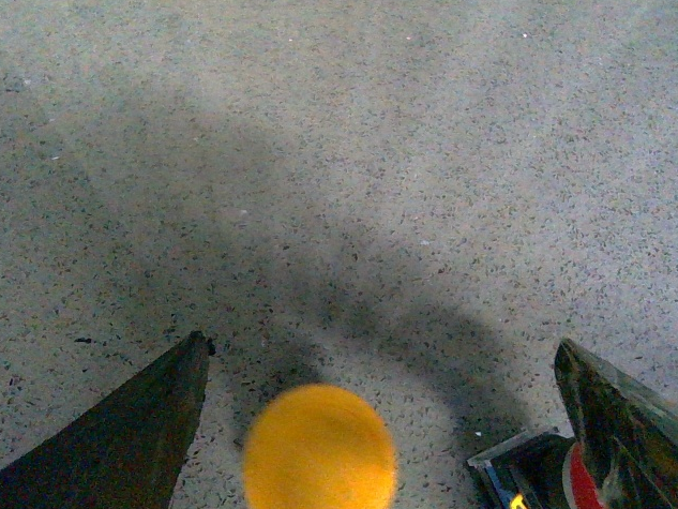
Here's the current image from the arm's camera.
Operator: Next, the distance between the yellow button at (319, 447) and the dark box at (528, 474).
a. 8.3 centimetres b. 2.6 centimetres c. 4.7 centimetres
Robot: a
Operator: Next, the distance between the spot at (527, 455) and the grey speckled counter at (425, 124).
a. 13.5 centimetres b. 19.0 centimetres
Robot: b
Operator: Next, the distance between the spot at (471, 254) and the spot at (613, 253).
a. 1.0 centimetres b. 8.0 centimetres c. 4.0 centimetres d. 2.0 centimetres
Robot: b
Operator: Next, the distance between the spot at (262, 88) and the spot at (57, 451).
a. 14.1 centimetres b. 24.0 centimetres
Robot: b
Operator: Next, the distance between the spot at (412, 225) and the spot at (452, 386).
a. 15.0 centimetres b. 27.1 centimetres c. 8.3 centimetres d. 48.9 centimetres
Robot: c
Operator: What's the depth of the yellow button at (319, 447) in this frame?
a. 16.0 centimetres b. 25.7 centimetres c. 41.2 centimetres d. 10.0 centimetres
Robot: d
